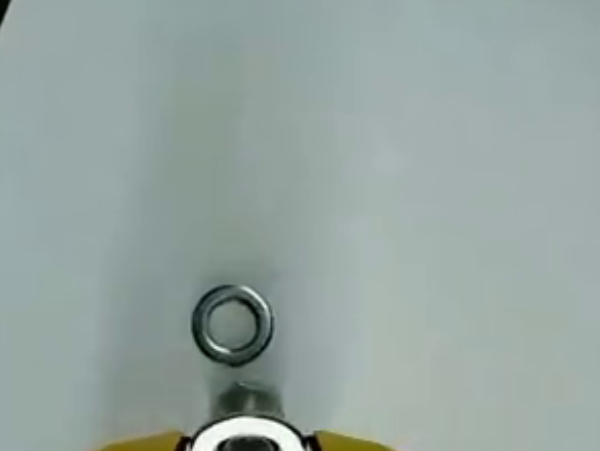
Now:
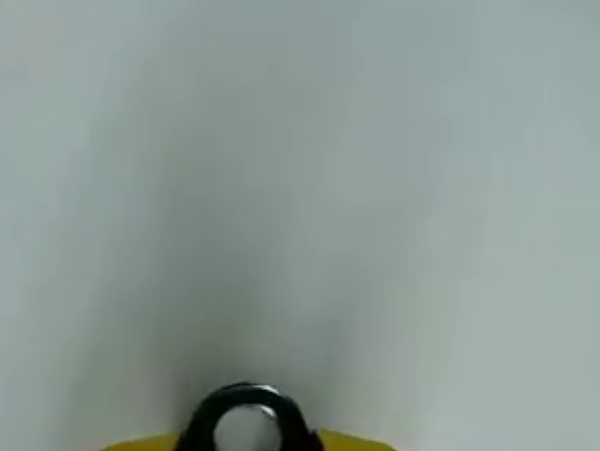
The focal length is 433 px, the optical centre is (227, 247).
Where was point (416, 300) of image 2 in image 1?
[327, 208]
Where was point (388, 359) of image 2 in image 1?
[317, 251]
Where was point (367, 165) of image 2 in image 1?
[272, 130]
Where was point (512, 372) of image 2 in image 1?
[418, 243]
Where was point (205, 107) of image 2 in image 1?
[158, 120]
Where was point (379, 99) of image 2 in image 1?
[272, 84]
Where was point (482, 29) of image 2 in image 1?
[344, 11]
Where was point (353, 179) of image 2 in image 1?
[264, 142]
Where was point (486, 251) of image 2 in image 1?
[372, 165]
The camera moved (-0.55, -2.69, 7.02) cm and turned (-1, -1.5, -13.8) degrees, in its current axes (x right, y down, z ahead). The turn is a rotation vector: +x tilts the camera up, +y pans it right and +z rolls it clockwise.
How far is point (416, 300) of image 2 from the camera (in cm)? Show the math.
Same point in image 1: (327, 208)
Lens distortion: too large to triangulate
Depth ≈ 13.2 cm
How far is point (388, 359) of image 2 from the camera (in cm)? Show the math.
Same point in image 1: (317, 251)
Lens distortion: too large to triangulate
Depth ≈ 12.9 cm
